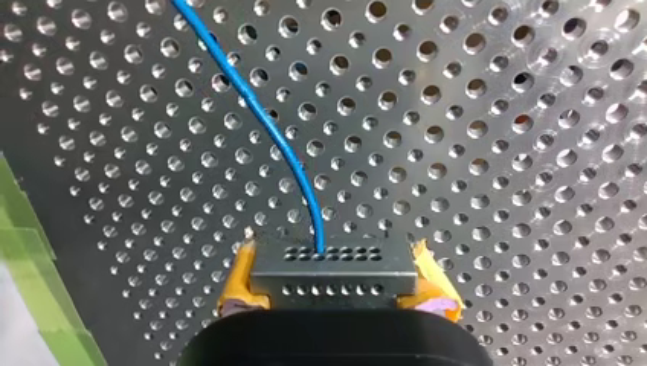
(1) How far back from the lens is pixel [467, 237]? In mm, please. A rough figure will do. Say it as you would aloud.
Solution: Two hundred fifty-two millimetres
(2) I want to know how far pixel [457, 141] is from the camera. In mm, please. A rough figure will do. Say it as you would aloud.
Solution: Two hundred twenty-six millimetres
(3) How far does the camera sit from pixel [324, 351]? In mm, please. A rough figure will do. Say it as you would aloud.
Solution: Seventy-five millimetres
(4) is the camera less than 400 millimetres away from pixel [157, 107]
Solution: Yep
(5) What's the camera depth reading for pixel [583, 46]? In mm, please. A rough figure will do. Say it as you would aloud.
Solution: One hundred ninety-seven millimetres
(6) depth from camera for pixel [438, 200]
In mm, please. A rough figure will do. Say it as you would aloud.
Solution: Two hundred forty-seven millimetres
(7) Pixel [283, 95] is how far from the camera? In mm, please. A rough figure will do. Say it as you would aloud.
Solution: Two hundred thirty millimetres
